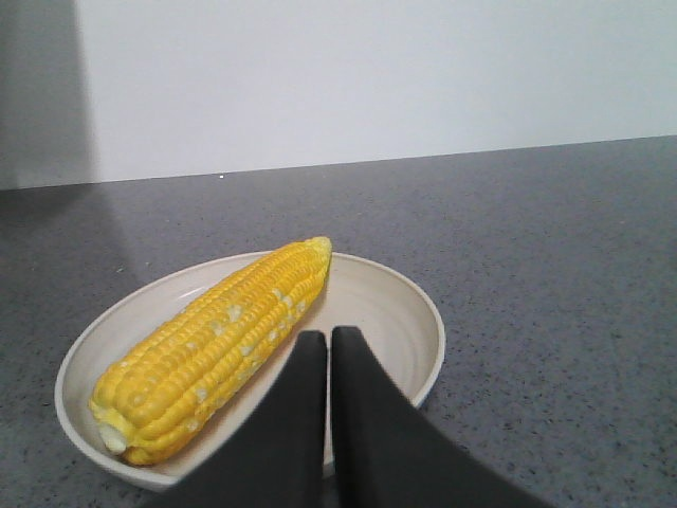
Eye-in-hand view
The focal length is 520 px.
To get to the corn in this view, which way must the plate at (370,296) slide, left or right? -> Left.
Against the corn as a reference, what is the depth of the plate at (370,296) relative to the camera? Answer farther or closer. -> Farther.
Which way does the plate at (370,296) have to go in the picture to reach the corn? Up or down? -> Down.
